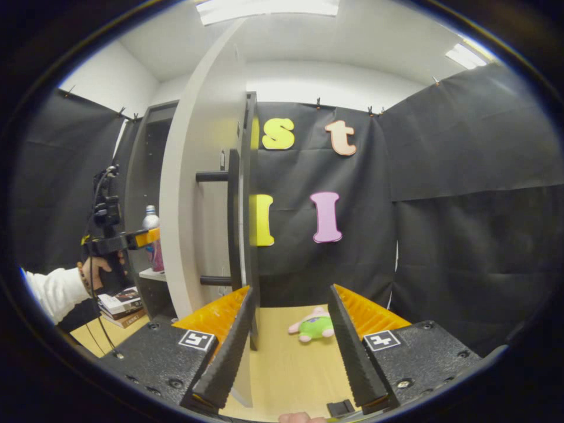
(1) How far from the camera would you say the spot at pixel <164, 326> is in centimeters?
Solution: 6.5
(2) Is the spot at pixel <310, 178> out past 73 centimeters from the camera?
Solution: Yes
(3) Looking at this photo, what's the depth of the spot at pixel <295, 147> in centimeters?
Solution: 104.7
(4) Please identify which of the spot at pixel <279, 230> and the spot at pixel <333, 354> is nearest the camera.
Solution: spot at pixel <333, 354>
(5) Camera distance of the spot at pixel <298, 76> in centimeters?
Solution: 111.0
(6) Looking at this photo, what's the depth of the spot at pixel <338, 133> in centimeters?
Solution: 102.5
